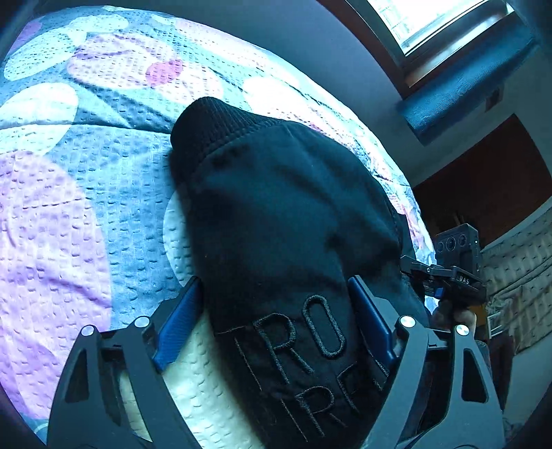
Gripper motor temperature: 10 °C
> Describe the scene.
A black garment with outlined lettering lies on a blue bed cover patterned with pink and pale circles. A gripper with blue pads reaches in from the bottom, and a hand holding another dark device is visible at the right. Behind the bed are a grey wall, a window and a dark brown panel.
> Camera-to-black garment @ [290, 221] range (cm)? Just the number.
9.5
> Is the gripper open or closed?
It is open
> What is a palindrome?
A palindrome is a word or phrase that reads the same forwards and backwards.
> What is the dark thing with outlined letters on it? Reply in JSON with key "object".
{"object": "garment"}
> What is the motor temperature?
10 °C
